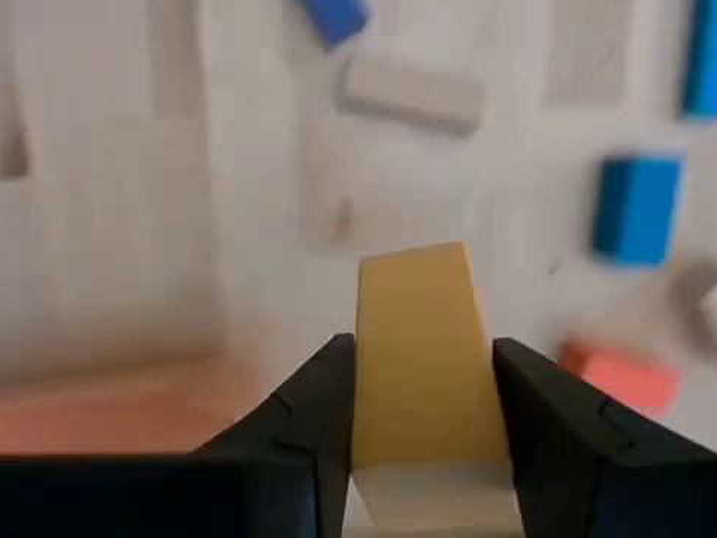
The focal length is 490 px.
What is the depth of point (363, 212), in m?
0.28
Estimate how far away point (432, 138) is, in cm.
27.2
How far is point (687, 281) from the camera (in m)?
0.30
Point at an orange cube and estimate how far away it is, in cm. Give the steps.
Pixel: (638, 381)
Opposite edges: (568, 345), (671, 399)
Apparent span = √((671 - 568)² + (399 - 345)²) = 116 px
Real span ≈ 6.7 cm
Distance = focal length × real span / apparent span = 490 × 6.7 / 116 = 28.3 cm
